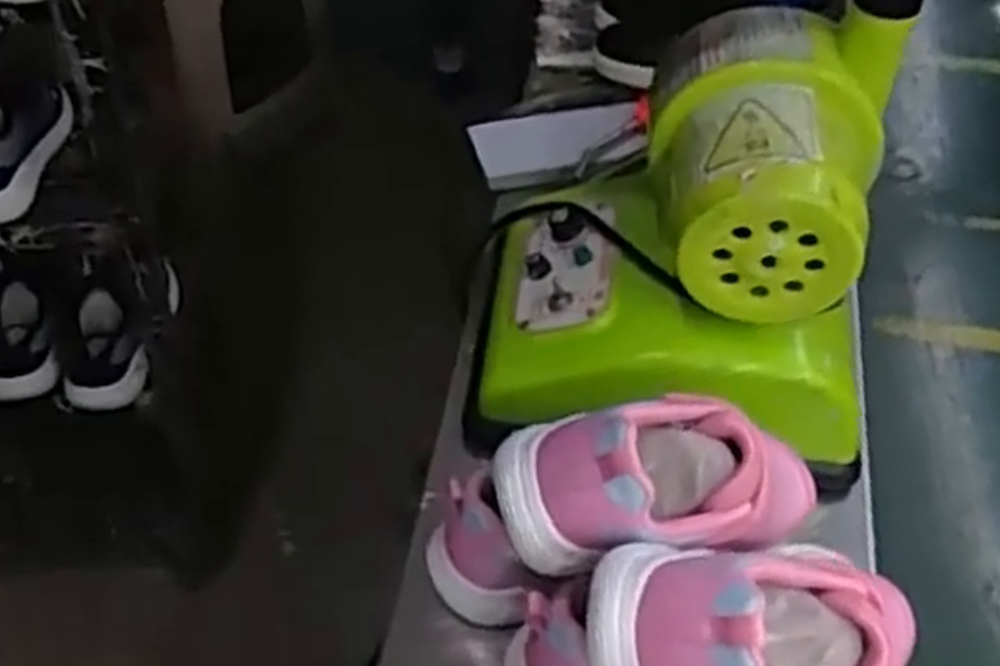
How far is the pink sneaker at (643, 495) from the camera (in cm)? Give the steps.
Opposite edges: (495, 506), (801, 459)
Physical size across the line of sight ≈ 14.7 cm
Size in the image = √((801 − 495)² + (506 − 459)²) = 310 px
Focal length ≈ 1160 px
Distance = focal length × physical size ÷ size in the image = 1160 × 14.7 ÷ 310 = 55.0 cm
